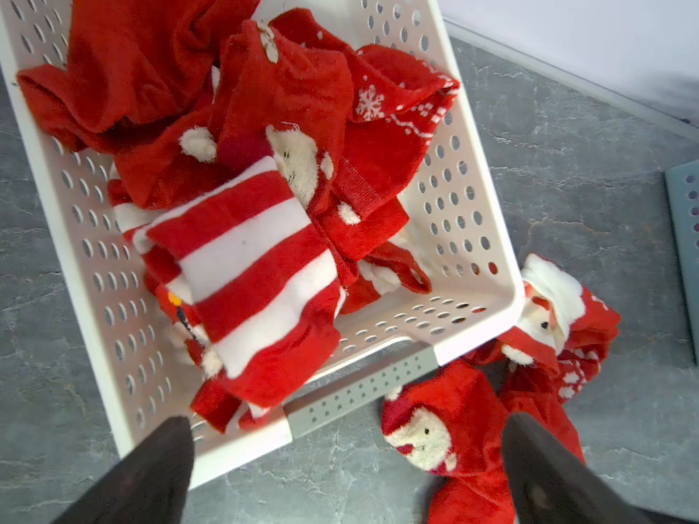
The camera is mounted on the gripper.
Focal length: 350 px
please estimate depth for the spot at [111, 319]
Report lengths in cm.
15.6 cm.
please estimate depth for the spot at [657, 69]
Report lengths in cm.
34.2 cm.
please estimate depth for the spot at [262, 319]
Report lengths in cm.
13.3 cm.
please estimate depth for the spot at [690, 269]
Report lengths in cm.
35.3 cm.
please estimate depth for the spot at [590, 54]
Report lengths in cm.
33.2 cm.
please estimate depth for the spot at [24, 1]
Report lengths in cm.
15.1 cm.
How far from the camera would you say the spot at [9, 6] is, in cm?
13.8 cm.
